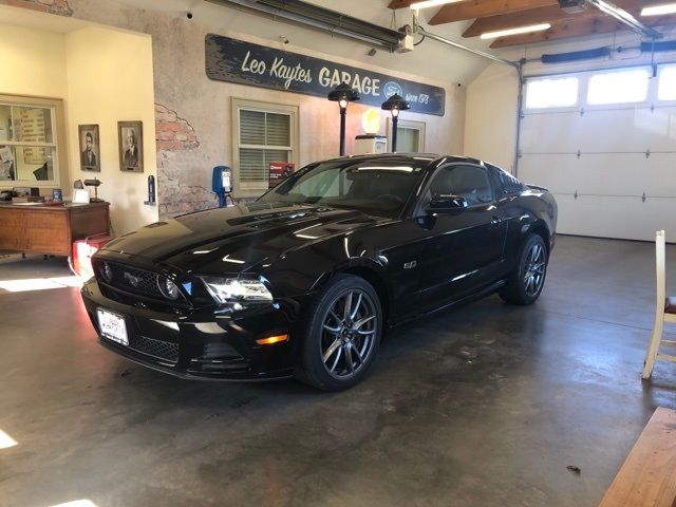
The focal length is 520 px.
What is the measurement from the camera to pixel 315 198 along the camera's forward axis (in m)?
3.56

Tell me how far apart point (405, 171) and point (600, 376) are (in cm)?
171

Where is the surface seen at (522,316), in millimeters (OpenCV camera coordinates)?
(1511, 515, 4223)

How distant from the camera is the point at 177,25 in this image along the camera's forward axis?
590 centimetres

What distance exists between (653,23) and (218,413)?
9268 millimetres

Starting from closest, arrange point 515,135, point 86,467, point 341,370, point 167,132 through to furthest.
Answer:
point 86,467 < point 341,370 < point 167,132 < point 515,135

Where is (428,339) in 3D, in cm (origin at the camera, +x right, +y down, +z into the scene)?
(64, 61, 364)

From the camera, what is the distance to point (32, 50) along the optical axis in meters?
6.92

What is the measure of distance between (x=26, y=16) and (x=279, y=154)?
3498 millimetres

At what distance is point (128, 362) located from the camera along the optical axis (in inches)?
122

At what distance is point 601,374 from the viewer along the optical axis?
3037 millimetres

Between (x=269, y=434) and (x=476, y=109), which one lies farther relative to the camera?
(x=476, y=109)

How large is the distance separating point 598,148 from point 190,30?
745 cm

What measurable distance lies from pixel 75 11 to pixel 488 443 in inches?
211

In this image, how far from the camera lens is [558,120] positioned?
9914 millimetres

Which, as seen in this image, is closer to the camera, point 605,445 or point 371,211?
point 605,445

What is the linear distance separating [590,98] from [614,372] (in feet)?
26.1

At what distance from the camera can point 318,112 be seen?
7797 mm

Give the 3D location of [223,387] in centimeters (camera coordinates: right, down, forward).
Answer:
(-63, 73, 281)

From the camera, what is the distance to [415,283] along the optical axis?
121 inches

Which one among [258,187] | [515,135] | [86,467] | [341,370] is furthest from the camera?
[515,135]

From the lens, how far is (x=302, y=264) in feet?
8.14

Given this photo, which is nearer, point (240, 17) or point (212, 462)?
point (212, 462)
